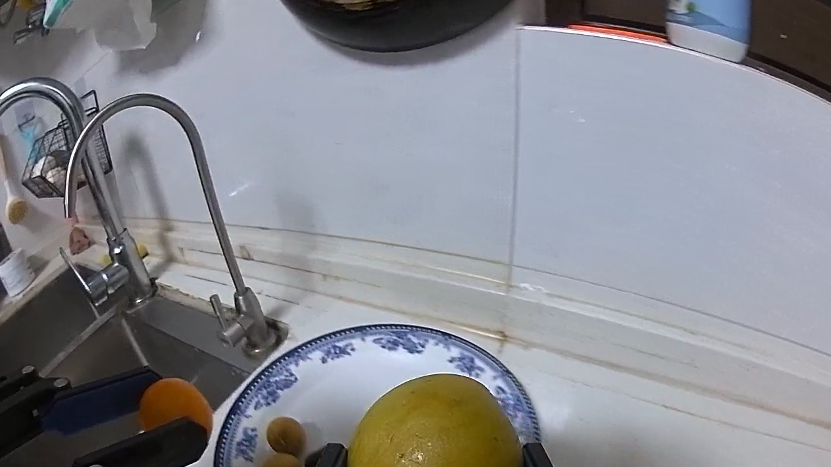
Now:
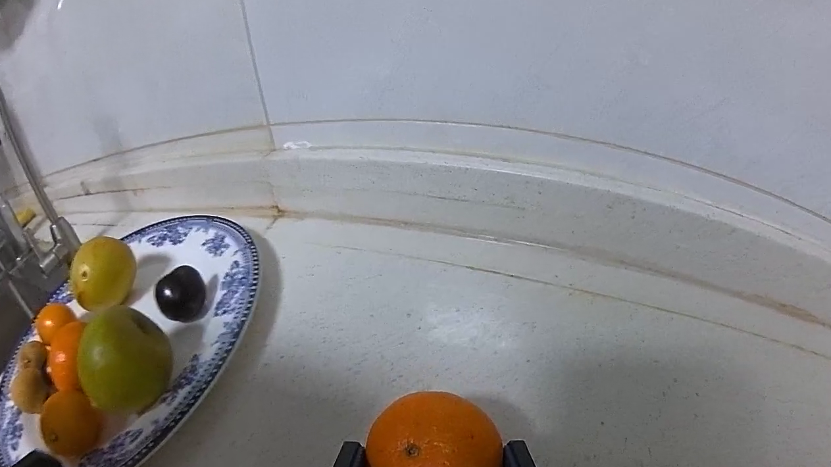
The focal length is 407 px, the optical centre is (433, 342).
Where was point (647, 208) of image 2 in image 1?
[768, 371]
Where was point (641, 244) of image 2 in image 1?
[760, 391]
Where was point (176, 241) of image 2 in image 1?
[411, 349]
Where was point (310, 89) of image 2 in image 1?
[561, 251]
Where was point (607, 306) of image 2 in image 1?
[740, 433]
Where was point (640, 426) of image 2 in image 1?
out of view
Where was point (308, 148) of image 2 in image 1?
[545, 294]
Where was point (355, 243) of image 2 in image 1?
[581, 378]
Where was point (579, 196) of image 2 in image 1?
[732, 362]
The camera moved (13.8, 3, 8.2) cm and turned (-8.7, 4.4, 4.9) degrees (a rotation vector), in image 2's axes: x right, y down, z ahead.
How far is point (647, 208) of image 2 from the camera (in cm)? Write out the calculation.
In image 1: (768, 371)
Lens distortion: too large to triangulate
Estimated depth ≈ 17.7 cm
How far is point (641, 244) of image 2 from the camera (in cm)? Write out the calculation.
In image 1: (760, 391)
Lens distortion: too large to triangulate
Estimated depth ≈ 19.2 cm
